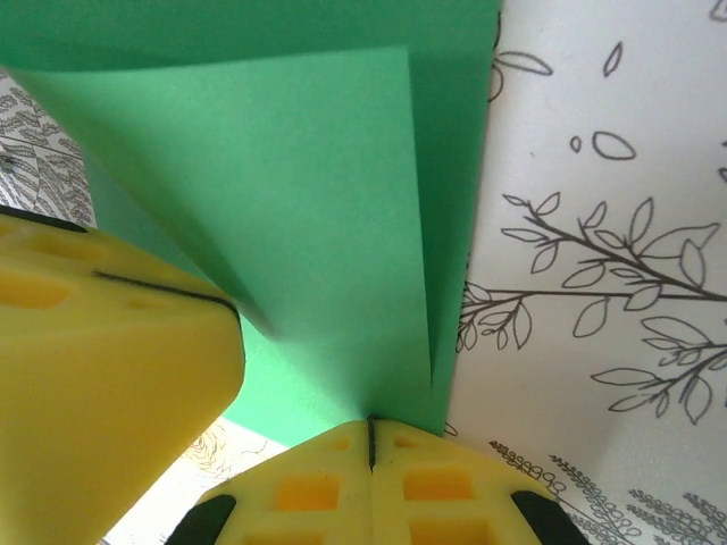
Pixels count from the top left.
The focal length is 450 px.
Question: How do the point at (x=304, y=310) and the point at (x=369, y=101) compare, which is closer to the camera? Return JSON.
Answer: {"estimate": "point at (x=369, y=101)"}

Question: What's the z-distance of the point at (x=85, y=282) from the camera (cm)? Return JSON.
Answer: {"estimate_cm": 6.0}

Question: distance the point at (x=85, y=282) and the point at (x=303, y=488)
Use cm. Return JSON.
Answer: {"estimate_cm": 4.5}

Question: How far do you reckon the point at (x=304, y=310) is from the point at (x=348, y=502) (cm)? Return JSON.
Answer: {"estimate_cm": 3.4}

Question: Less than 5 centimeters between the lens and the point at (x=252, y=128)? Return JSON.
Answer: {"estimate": false}

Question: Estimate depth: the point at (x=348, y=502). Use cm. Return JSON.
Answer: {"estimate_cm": 6.1}

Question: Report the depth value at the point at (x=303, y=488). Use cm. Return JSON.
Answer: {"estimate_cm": 7.1}

